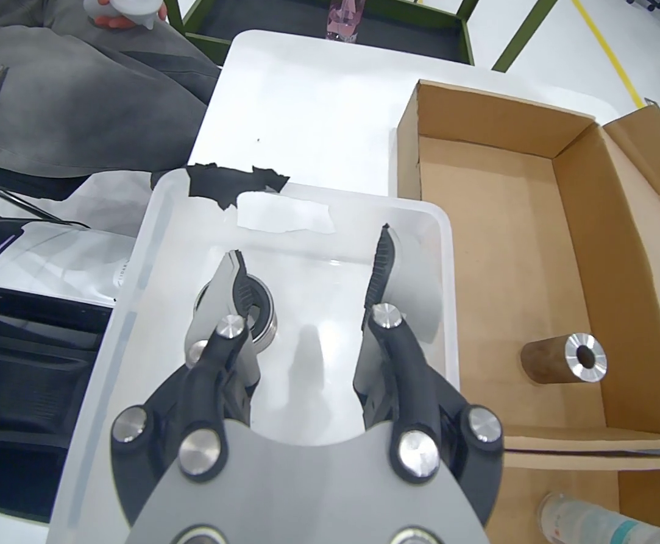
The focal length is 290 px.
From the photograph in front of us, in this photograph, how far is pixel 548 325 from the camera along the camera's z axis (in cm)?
28.7

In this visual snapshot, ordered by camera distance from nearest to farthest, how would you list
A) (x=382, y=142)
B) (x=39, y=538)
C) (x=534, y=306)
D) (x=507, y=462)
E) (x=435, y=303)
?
(x=435, y=303)
(x=507, y=462)
(x=534, y=306)
(x=382, y=142)
(x=39, y=538)

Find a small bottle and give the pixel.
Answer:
(613, 541)

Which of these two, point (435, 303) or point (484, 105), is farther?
point (484, 105)

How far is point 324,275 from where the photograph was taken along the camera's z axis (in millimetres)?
281

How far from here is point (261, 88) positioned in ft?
1.143

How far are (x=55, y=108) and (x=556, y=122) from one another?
0.616 meters

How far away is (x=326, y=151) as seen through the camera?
1.076 feet

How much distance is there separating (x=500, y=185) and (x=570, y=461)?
0.275m

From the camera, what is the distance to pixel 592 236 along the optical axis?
29.9cm

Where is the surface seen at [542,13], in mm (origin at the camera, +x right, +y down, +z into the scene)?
(351, -421, 417)

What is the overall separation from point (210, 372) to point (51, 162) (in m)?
0.502

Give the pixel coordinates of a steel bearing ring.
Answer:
(262,315)

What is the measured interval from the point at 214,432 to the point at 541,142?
1.432ft

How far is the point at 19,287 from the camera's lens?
0.442 metres

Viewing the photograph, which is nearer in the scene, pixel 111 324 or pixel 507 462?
pixel 111 324

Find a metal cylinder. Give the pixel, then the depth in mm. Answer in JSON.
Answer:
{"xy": [565, 359], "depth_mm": 227}

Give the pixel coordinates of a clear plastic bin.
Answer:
(136, 284)

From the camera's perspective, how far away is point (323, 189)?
19.5 centimetres

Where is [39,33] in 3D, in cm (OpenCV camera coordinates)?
(-40.3, -32.7, 33.0)

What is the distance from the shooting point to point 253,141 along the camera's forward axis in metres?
0.321
